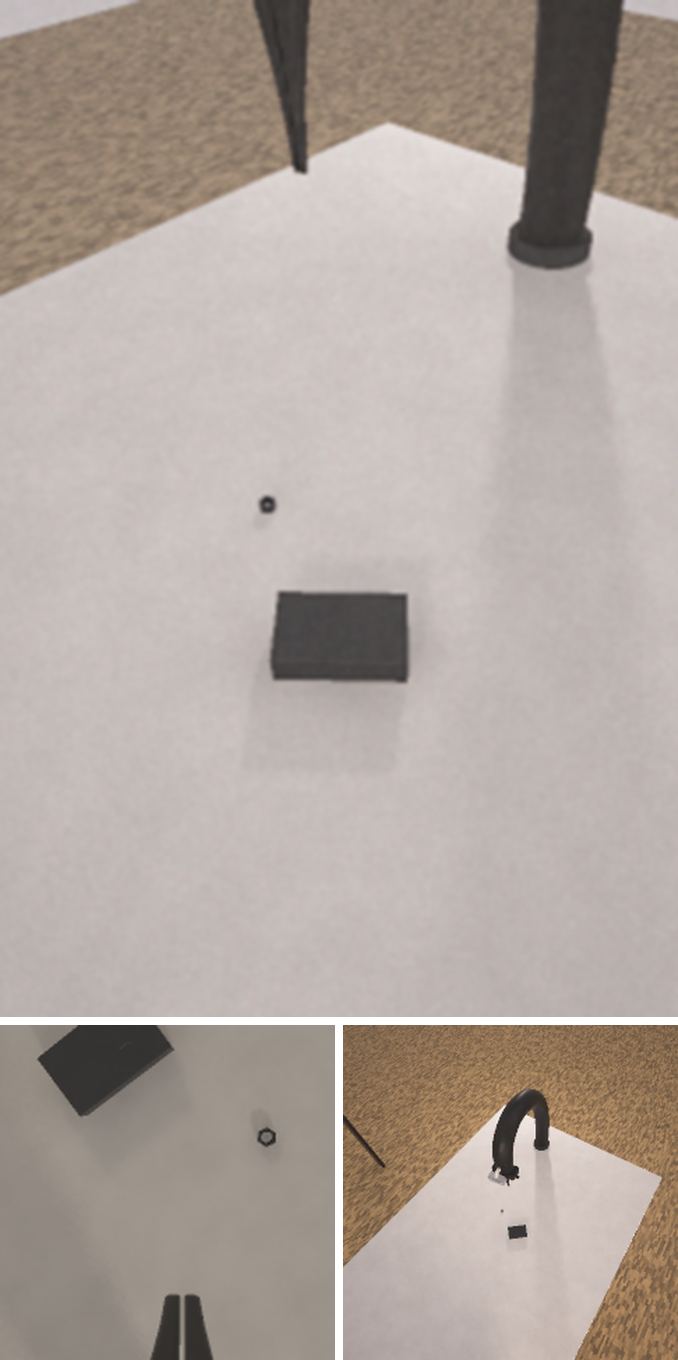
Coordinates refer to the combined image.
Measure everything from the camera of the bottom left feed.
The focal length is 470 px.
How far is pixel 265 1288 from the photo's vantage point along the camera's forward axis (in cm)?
38.5

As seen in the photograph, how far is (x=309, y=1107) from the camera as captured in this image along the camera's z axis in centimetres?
34.9

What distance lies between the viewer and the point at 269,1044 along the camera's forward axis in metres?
0.342

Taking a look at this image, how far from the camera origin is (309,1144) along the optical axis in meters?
0.356

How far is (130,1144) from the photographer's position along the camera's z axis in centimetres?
37.1
